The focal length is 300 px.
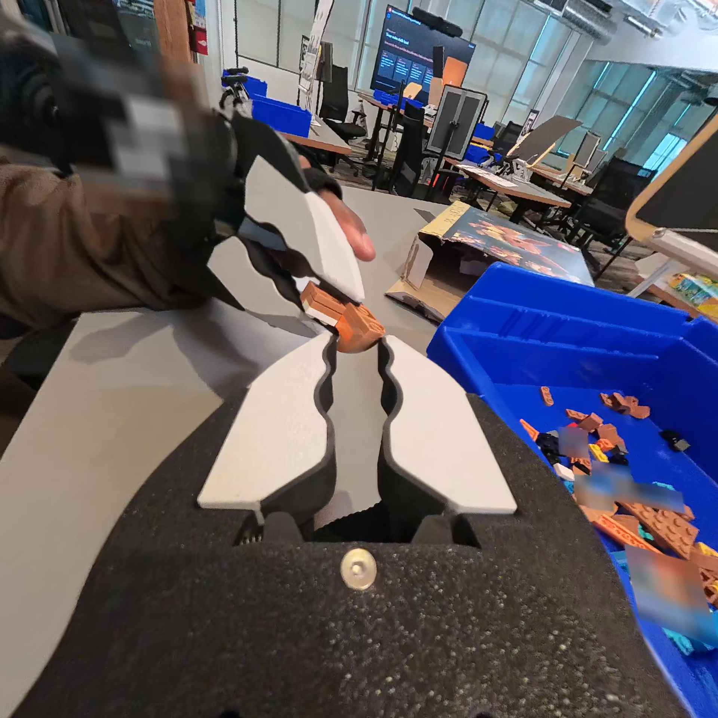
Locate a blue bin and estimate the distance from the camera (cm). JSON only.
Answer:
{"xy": [563, 349], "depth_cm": 26.4}

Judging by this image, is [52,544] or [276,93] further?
[276,93]

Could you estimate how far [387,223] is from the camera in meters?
0.658

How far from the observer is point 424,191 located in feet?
8.383

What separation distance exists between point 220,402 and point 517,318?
243 mm

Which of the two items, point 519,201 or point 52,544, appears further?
point 519,201

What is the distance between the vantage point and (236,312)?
0.331 meters

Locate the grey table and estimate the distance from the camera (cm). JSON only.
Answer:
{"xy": [116, 388], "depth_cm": 23.3}

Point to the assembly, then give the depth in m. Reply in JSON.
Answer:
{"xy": [359, 328], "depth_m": 0.131}

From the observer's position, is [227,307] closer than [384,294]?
Yes

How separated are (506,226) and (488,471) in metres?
0.626

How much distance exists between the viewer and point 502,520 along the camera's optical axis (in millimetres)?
62

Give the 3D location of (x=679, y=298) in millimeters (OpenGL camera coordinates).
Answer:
(1334, 250, -1253)

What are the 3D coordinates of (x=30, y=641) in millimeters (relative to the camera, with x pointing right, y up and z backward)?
(-148, -127, -136)

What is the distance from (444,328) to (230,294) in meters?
0.142

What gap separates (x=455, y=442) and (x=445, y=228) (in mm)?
461

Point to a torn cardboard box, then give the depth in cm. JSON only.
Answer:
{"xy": [485, 248], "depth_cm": 43.3}

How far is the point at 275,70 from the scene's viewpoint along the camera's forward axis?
15.438 ft

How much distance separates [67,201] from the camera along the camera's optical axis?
0.246m

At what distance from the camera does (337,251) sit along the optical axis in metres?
0.138

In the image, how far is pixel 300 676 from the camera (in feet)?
0.129
